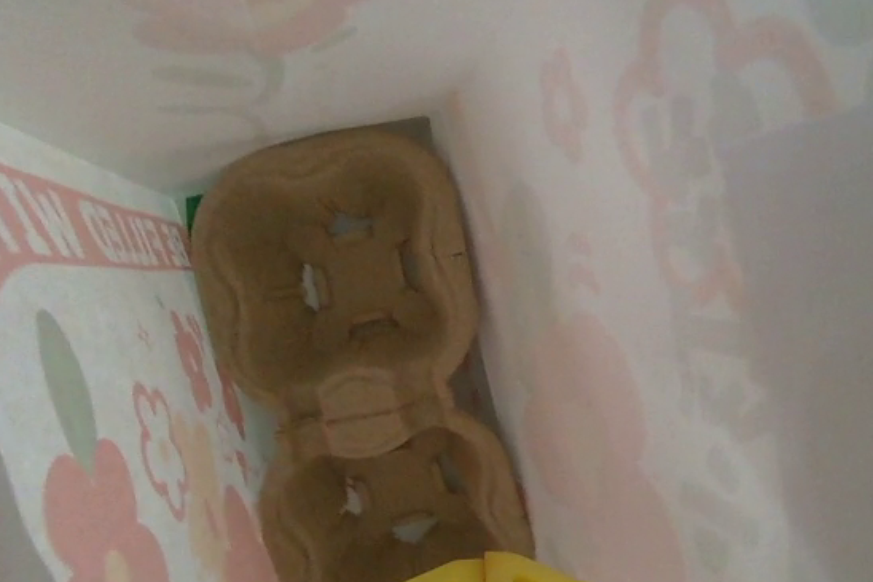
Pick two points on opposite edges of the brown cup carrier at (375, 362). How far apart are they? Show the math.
Actual size ≈ 9.4 cm
Edge pixels: (249, 394), (474, 338)
Size in pixels = √((474 - 249)² + (394 - 338)²) = 232 px
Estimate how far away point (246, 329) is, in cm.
25.0
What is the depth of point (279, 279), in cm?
26.8
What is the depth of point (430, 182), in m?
0.235
